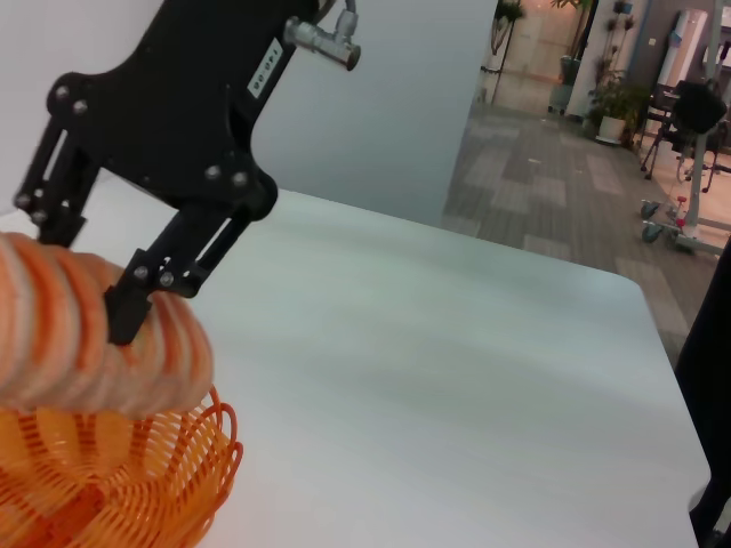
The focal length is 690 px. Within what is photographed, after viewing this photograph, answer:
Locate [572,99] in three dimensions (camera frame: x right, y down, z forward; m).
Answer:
(1.719, -1.421, 5.611)

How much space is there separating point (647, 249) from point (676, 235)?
0.42m

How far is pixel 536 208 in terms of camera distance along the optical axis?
3.42 metres

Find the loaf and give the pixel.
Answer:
(91, 341)

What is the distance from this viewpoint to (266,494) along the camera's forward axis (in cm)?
37.9

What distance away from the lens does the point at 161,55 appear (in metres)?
0.23

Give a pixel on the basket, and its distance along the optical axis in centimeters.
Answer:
(114, 485), 36.0 centimeters

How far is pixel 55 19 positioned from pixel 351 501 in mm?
479

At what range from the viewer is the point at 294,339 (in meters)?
0.54

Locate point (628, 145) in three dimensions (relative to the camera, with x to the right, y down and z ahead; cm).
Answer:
(207.3, -100.9, 537.4)

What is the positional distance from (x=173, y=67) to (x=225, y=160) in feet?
0.11

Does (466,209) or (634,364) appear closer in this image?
(634,364)

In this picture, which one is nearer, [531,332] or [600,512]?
[600,512]

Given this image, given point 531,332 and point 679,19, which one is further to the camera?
point 679,19

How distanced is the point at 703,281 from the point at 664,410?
8.686 ft

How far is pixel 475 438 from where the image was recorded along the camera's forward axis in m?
0.46

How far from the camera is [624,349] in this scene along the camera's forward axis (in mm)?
632

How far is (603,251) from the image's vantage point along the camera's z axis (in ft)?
9.85

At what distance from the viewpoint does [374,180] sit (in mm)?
974
